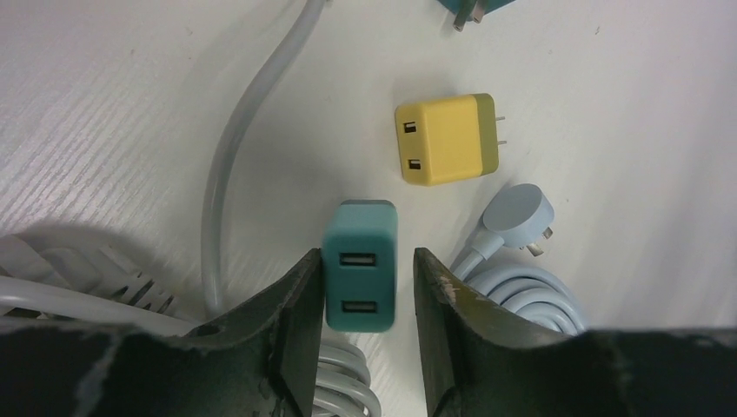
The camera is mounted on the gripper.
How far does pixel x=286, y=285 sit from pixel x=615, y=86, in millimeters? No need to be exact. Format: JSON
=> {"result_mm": 291}
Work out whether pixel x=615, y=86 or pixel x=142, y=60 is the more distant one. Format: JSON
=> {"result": "pixel x=615, y=86"}
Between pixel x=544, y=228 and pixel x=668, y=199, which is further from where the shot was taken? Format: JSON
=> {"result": "pixel x=668, y=199"}
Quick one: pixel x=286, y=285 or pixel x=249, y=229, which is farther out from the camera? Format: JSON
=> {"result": "pixel x=249, y=229"}
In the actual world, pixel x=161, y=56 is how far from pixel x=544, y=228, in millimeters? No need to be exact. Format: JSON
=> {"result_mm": 199}
